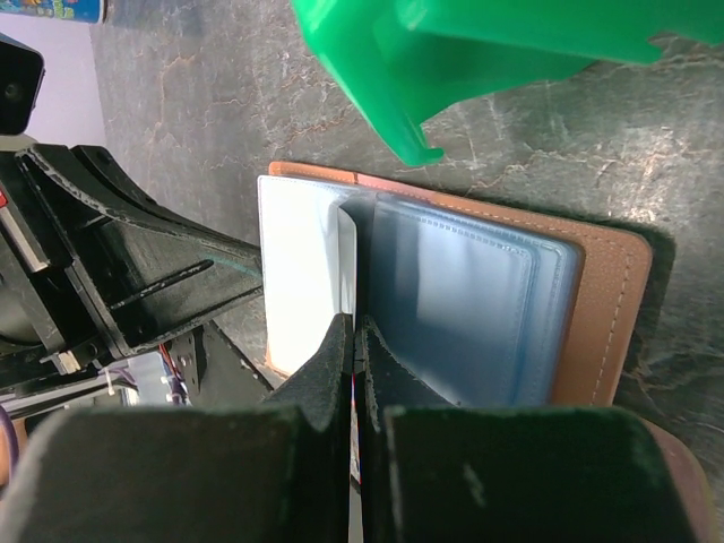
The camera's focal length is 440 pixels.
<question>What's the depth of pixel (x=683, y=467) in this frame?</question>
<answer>about 9 cm</answer>
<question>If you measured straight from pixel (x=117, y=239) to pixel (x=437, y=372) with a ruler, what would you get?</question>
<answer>about 16 cm</answer>
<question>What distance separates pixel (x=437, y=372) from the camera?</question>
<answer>about 14 cm</answer>
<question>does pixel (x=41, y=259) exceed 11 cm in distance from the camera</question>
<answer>yes</answer>
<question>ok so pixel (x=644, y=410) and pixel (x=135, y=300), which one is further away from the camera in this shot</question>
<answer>pixel (x=135, y=300)</answer>
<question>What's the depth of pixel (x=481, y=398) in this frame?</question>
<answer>about 13 cm</answer>
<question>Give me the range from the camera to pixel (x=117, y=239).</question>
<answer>about 20 cm</answer>
